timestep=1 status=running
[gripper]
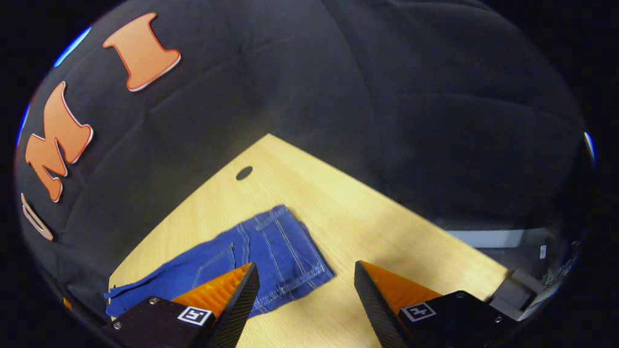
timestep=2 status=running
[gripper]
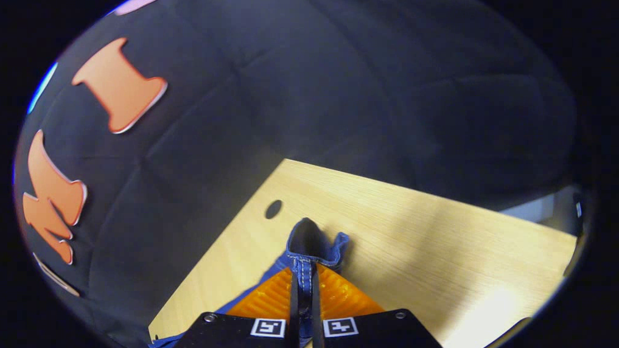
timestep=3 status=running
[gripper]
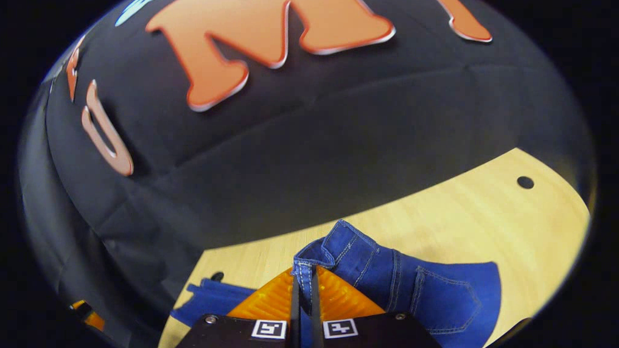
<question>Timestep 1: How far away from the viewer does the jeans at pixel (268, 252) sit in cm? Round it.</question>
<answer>About 24cm.</answer>
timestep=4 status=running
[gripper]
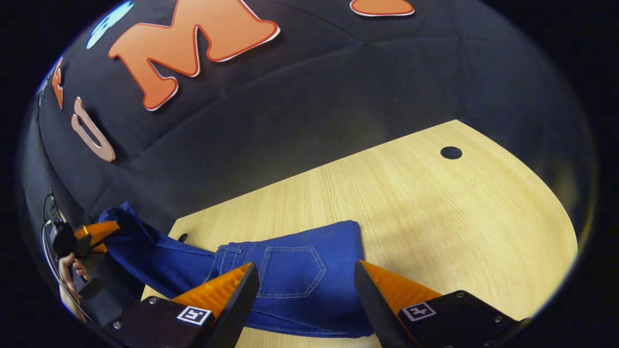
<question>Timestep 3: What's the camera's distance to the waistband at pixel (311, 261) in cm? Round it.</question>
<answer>About 14cm.</answer>
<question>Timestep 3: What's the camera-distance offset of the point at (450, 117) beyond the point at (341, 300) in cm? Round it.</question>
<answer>About 23cm.</answer>
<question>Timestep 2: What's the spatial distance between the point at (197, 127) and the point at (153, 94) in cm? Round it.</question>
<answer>About 14cm.</answer>
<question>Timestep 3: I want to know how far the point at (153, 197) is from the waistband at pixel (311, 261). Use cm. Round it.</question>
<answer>About 52cm.</answer>
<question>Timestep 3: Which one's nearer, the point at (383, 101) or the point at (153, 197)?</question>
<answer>The point at (383, 101).</answer>
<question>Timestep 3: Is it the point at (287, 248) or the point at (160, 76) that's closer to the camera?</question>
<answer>The point at (160, 76).</answer>
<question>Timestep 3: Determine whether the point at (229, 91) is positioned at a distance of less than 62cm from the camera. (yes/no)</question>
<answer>Yes.</answer>
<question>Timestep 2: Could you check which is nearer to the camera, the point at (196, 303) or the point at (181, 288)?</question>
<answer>The point at (196, 303).</answer>
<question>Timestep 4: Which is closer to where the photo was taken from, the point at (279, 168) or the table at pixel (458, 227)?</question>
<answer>The table at pixel (458, 227).</answer>
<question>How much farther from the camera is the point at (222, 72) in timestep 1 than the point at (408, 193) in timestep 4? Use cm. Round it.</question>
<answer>6cm.</answer>
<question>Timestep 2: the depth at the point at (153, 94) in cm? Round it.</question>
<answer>About 28cm.</answer>
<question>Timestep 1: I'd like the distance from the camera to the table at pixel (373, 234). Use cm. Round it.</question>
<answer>About 22cm.</answer>
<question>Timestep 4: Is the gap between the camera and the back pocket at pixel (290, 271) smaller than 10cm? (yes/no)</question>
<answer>No.</answer>
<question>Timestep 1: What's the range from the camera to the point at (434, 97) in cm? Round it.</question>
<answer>About 36cm.</answer>
